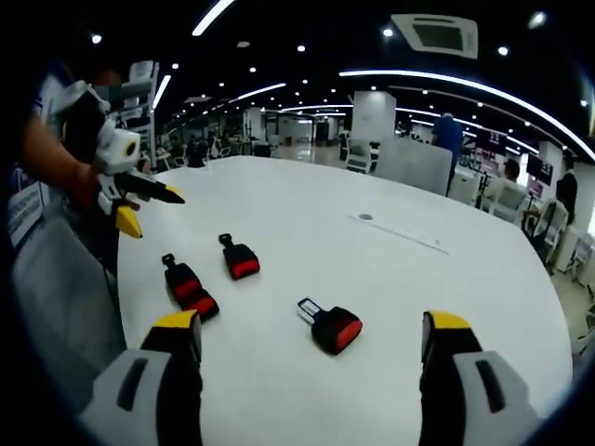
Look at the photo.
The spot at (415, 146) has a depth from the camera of 0.968 metres.
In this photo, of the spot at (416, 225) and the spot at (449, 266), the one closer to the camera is the spot at (449, 266).
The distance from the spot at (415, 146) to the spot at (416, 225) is 0.747 metres.
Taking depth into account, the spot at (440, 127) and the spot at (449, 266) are 2.785 metres apart.
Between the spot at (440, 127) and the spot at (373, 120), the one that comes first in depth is the spot at (440, 127).
